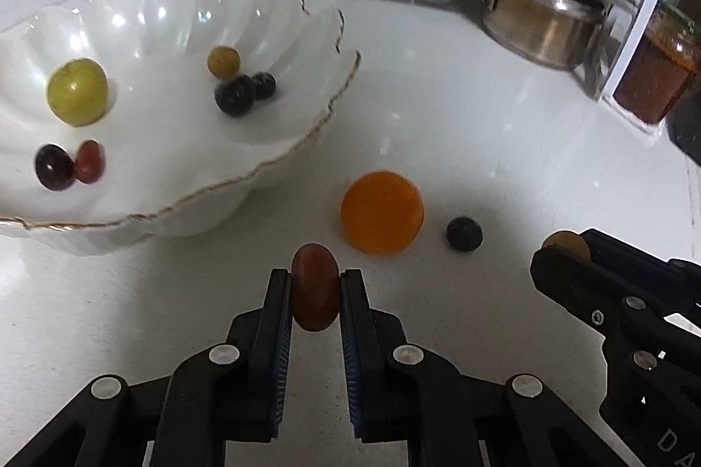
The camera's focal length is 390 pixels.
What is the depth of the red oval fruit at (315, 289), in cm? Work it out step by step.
Actual size: about 2.9 cm
Endpoints: (315, 243), (315, 331)
Size in pixels = 331 - 243 = 88 px
Distance from the camera = focal length * actual size / size in pixels = 390 * 2.9 / 88 = 12.9 cm
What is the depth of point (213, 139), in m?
0.254
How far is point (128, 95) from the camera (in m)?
0.281
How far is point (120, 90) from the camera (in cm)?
28.3
